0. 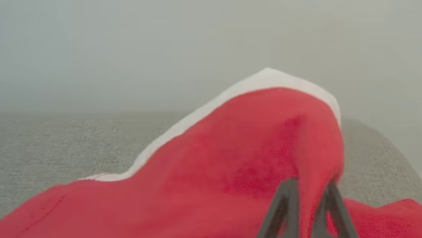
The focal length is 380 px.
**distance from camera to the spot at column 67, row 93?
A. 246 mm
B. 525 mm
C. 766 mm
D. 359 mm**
B. 525 mm

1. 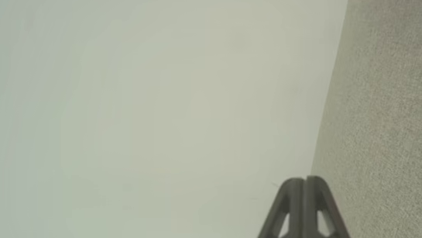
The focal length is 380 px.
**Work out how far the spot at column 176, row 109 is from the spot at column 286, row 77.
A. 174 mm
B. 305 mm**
A. 174 mm

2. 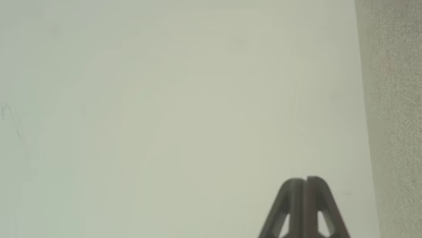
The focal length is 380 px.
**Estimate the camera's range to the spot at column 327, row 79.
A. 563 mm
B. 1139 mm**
A. 563 mm

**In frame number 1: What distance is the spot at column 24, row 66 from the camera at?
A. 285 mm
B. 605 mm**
B. 605 mm

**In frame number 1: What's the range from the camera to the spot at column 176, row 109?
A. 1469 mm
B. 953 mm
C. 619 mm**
C. 619 mm

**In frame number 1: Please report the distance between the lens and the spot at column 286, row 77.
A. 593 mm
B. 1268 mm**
A. 593 mm

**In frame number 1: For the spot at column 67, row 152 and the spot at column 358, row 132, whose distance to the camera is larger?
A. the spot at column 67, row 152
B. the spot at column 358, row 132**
A. the spot at column 67, row 152

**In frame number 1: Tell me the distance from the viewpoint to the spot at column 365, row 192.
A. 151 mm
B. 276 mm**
B. 276 mm

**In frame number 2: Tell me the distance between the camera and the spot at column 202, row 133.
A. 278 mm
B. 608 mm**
B. 608 mm

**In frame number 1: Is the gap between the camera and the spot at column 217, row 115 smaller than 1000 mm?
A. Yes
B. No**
A. Yes

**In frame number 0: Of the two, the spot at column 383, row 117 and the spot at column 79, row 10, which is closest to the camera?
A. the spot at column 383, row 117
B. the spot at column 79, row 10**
B. the spot at column 79, row 10

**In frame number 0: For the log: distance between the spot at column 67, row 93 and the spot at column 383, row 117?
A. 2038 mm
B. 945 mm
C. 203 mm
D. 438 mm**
D. 438 mm

